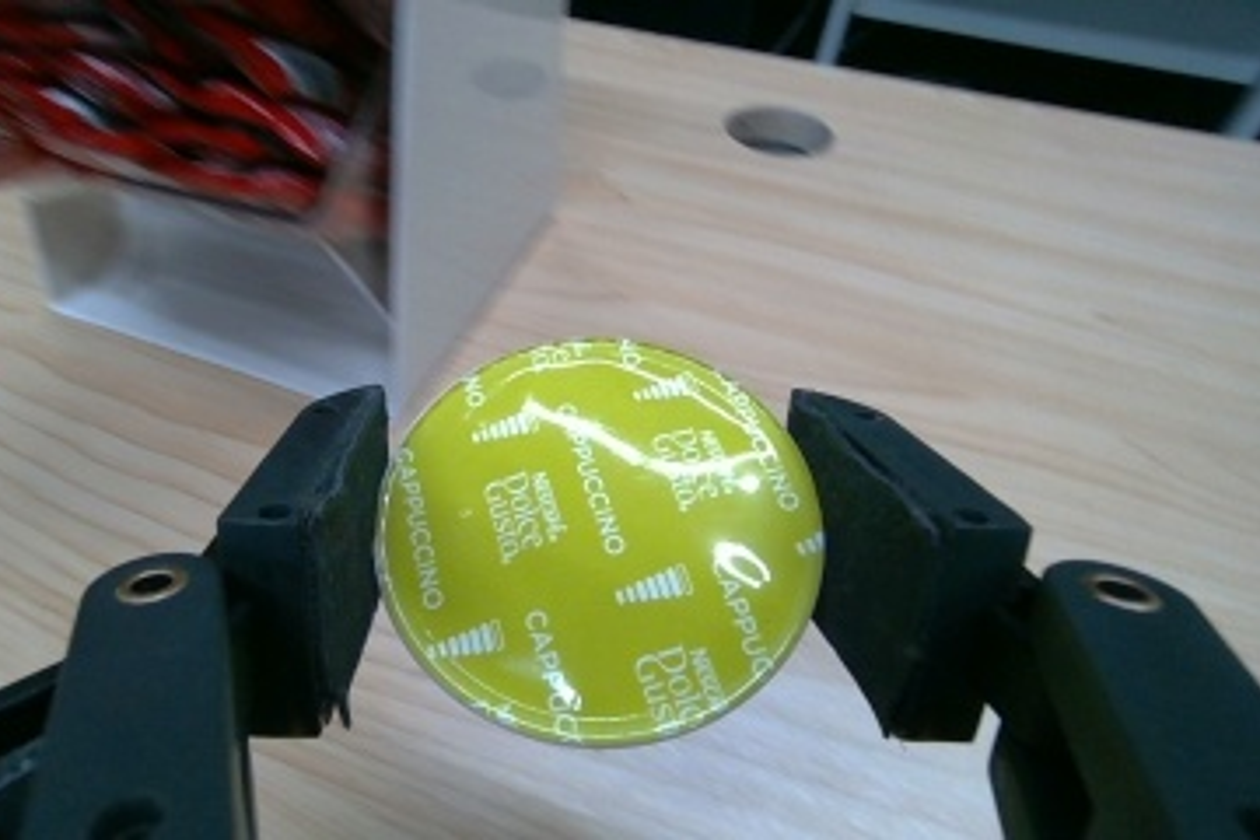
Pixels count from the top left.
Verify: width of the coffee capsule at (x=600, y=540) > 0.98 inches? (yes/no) yes
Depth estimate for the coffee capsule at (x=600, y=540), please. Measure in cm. 8.2
